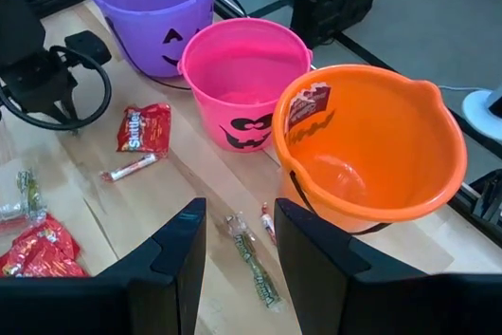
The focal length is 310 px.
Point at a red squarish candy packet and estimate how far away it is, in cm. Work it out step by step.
Location: (142, 137)
Opposite edges: (120, 126), (170, 130)
Size in the image = √((170 − 120)² + (130 − 126)²) = 50 px
Actual size ≈ 7.2 cm
Distance = focal length × actual size / size in the image = 310 × 7.2 / 50 = 44.6 cm
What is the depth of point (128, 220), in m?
0.38
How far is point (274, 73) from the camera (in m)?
0.42
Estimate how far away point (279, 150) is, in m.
0.27
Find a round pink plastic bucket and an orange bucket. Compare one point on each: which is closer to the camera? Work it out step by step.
Round pink plastic bucket: at (245, 56), depth ≈ 42.5 cm
Orange bucket: at (369, 144), depth ≈ 36.3 cm
Comparison: 36.3 < 42.5
Closer to the camera: orange bucket
